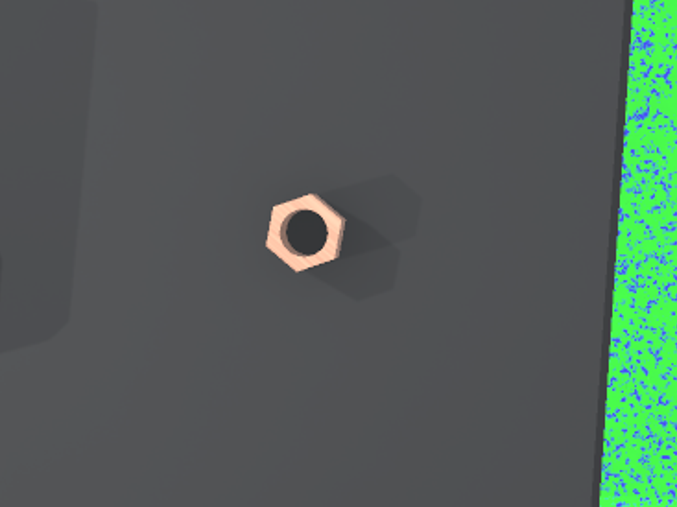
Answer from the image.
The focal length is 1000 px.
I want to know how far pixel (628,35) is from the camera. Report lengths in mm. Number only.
189

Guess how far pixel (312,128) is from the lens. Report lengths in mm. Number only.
196

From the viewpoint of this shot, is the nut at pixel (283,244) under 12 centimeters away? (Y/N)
N.

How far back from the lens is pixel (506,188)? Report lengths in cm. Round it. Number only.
19

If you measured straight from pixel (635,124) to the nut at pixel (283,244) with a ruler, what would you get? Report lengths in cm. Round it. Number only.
73

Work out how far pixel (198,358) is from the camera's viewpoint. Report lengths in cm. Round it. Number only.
20

